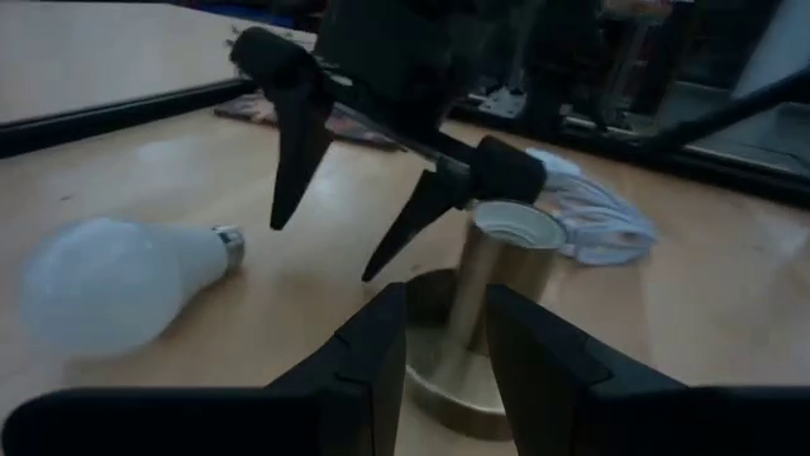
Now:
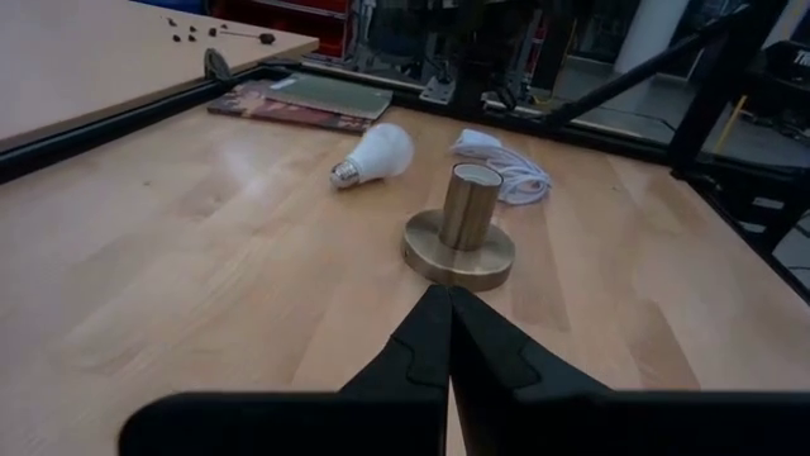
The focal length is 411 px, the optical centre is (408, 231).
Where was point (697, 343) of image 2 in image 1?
out of view
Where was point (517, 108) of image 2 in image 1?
[607, 128]
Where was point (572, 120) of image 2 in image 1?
[685, 146]
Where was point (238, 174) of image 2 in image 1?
[202, 191]
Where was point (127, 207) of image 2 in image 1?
[20, 226]
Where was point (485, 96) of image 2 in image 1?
[565, 111]
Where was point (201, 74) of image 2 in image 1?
[232, 73]
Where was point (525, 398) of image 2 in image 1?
on the gripper
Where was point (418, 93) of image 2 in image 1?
[477, 103]
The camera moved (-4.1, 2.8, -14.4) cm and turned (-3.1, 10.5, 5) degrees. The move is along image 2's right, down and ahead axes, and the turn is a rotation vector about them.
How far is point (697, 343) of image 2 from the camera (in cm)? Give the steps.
Match in image 1: out of view, so can't triangulate
Depth by eye ≈ 32.3 cm
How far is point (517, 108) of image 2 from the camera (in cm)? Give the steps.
Match in image 1: (607, 128)
Lens distortion: small
With the camera's turn undone = (607, 128) rotated by (3.1, -10.5, -5) degrees = (513, 99)
Parallax in y = 99 - 108 = -9 px, too small to triangulate
Depth by eye ≈ 72.3 cm
